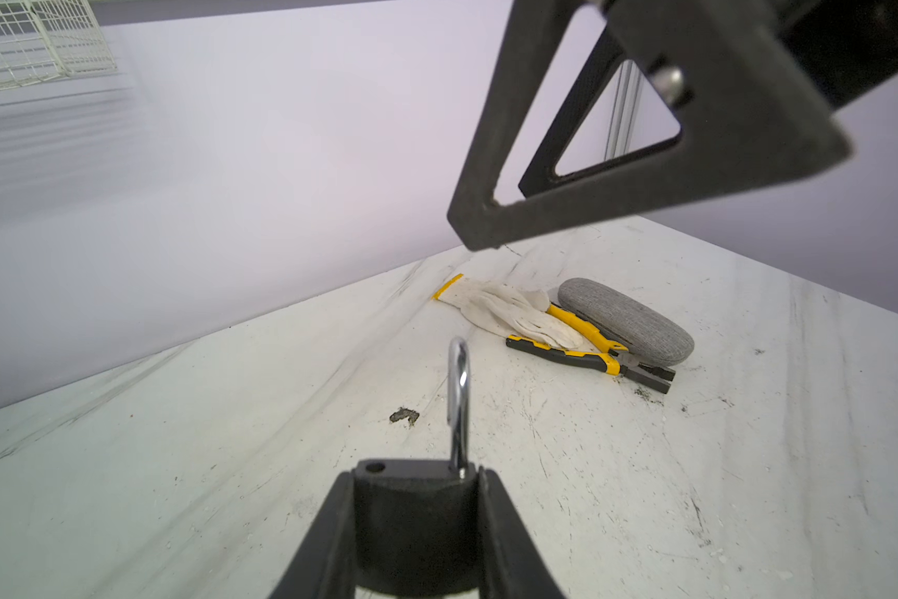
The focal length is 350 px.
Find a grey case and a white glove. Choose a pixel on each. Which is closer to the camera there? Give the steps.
Grey case: pixel (626, 317), depth ≈ 40.9 cm
White glove: pixel (506, 312), depth ≈ 46.7 cm
Compare the depths: 40.9 < 46.7
Closer: grey case
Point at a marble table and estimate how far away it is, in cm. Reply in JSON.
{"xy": [199, 474], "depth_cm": 34.9}
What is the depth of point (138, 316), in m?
0.50
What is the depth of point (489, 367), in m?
0.42
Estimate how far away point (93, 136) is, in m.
0.40
